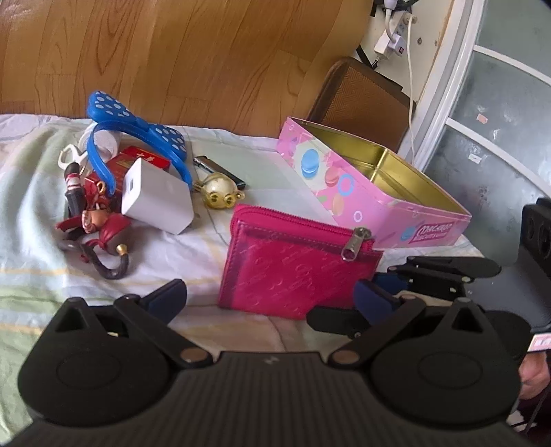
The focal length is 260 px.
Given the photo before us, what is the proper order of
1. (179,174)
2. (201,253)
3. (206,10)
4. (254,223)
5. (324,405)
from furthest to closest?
1. (206,10)
2. (179,174)
3. (201,253)
4. (254,223)
5. (324,405)

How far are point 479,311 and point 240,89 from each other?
0.49 meters

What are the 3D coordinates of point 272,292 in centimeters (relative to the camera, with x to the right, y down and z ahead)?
(0.2, 4.4, 15.5)

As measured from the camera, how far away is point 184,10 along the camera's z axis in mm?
296

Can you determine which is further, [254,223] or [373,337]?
[254,223]

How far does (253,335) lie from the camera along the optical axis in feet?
0.48

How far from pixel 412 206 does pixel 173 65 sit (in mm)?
426

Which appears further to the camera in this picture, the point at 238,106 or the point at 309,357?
the point at 238,106

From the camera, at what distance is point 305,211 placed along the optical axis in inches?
12.31

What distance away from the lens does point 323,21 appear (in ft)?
1.28

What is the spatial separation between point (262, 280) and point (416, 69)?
779 mm

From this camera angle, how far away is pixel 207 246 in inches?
8.06

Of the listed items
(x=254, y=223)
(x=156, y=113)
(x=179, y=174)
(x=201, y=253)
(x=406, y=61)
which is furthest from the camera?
(x=406, y=61)

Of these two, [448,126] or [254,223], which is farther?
[448,126]

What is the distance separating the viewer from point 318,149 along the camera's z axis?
0.36m

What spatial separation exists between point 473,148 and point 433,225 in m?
0.43

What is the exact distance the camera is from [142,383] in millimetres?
45

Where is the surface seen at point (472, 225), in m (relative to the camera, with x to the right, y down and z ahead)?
(0.554, 0.009, 0.538)

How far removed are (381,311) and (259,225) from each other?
79 mm

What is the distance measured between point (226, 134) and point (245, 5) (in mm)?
252

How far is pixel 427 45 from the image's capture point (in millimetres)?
523

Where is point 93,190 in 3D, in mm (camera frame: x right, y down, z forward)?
(-133, -23, 161)

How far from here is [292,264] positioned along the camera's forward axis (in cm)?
14.9
